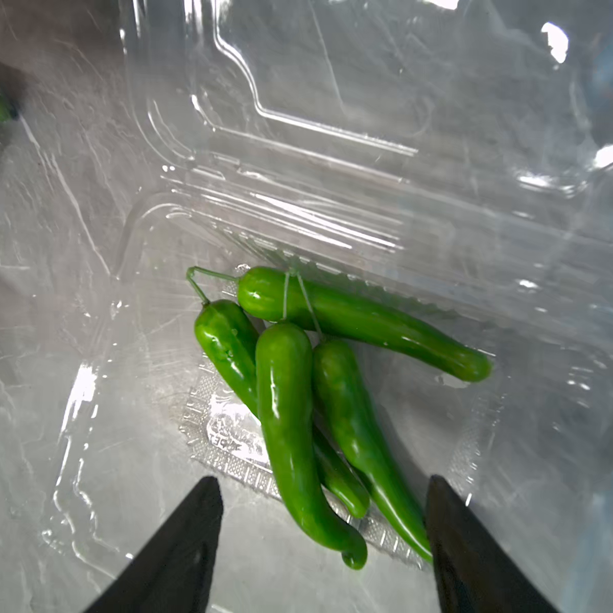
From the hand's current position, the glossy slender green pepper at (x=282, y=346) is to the left.
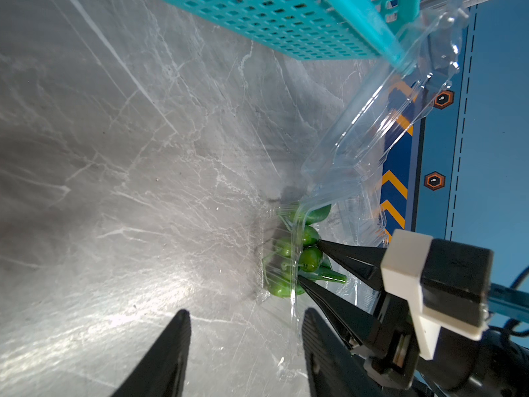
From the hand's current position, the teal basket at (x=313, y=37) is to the right.
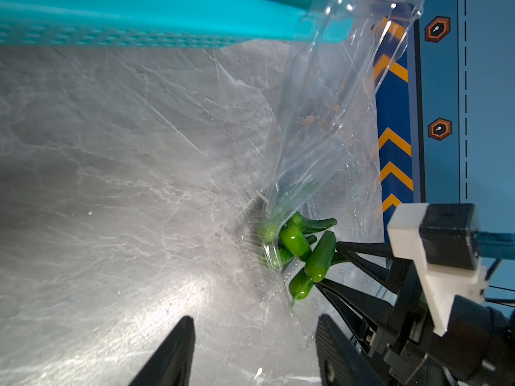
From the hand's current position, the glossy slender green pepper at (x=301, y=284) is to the right.
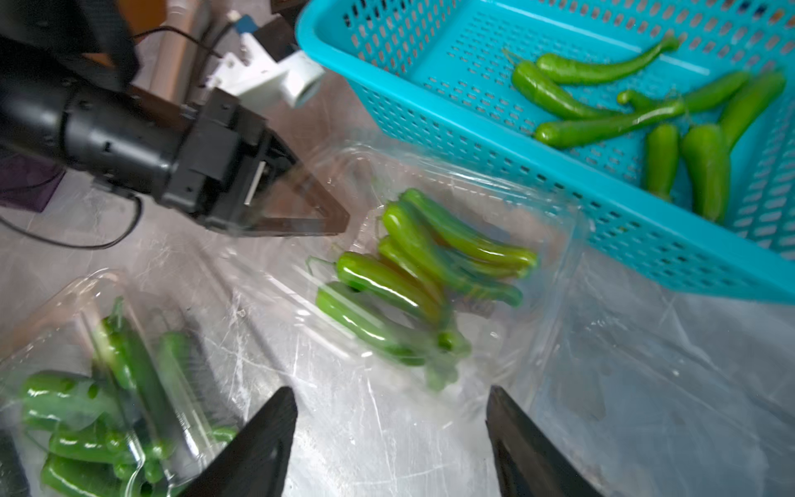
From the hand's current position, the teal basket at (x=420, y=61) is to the right.
